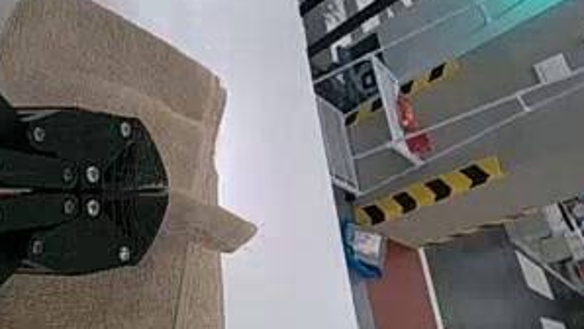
Tell me if the spot at pixel (535, 251) is beyond 12 feet from the camera. True or false?
=> true
Tell me if the spot at pixel (310, 91) is beyond 1 foot from the camera. True or false?
=> true
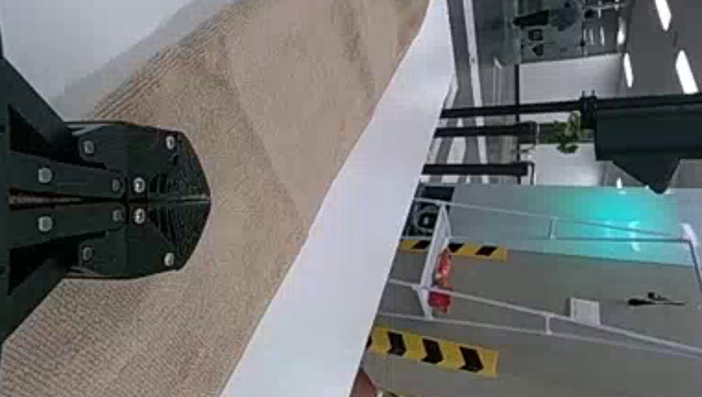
Tell me if the spot at pixel (412, 333) is beyond 5 feet from the camera. True or false?
=> true
Tell me if the spot at pixel (416, 327) is beyond 3.8 feet from the camera. True or false?
=> true
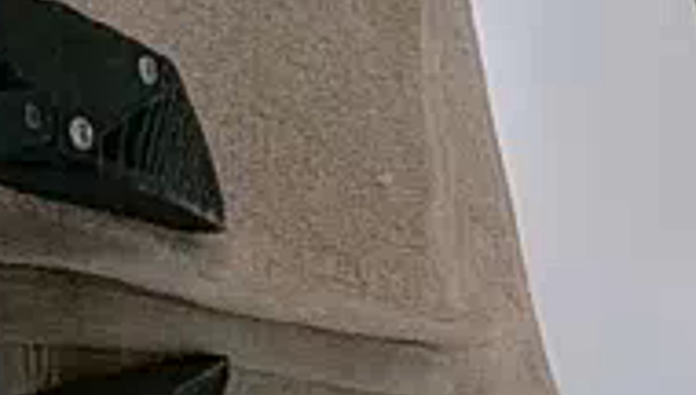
Tell me if the spot at pixel (423, 199) is beyond 0.6 feet from the camera. True or false?
=> true
Tell me if the spot at pixel (272, 301) is beyond 2 feet from the camera. True or false?
=> false
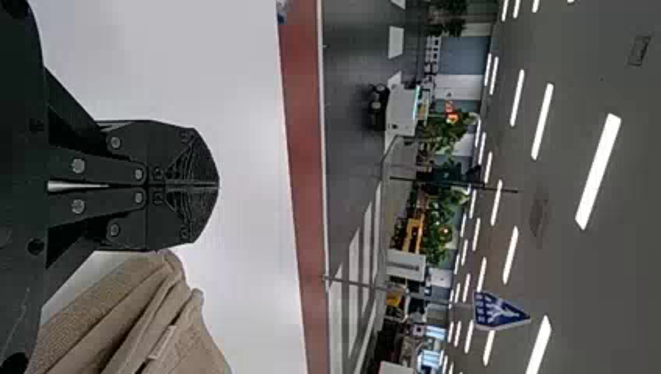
Tell me if the spot at pixel (596, 303) is beyond 20 feet from the camera. True or false?
=> false
Tell me if the spot at pixel (390, 81) is beyond 10 feet from the camera. True or false?
=> true
